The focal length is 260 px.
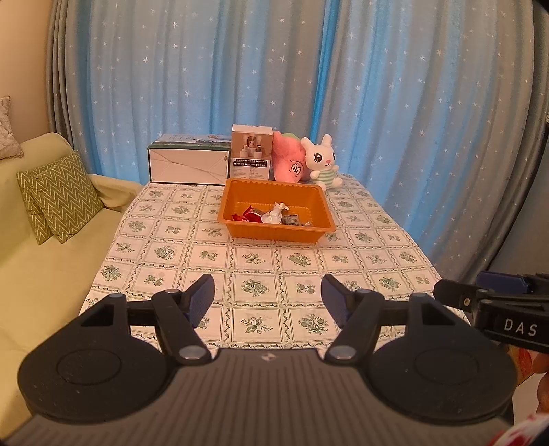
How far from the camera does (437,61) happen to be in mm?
750

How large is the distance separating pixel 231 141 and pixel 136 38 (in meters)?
0.792

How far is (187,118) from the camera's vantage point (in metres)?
1.082

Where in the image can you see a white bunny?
(322, 163)

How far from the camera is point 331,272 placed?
550 mm

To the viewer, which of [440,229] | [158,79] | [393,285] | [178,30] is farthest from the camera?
[440,229]

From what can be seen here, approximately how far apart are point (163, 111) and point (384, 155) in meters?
1.051

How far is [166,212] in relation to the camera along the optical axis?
0.678 metres

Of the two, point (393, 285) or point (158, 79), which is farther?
point (158, 79)

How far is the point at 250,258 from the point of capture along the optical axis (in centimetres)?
56.6

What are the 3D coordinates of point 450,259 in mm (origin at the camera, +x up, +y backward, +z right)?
(-244, -1188, 1049)

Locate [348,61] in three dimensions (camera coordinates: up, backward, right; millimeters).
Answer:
(606, -828, 312)

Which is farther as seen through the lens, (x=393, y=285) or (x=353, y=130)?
(x=353, y=130)

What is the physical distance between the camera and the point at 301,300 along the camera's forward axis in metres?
0.477

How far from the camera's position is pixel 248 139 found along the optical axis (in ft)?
2.620

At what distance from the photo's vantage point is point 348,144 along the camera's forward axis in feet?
3.321

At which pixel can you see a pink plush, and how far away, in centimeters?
(290, 163), 86.1 centimeters

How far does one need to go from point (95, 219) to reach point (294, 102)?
3.765ft

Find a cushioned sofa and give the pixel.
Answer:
(34, 260)

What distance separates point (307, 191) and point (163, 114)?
82.2 cm
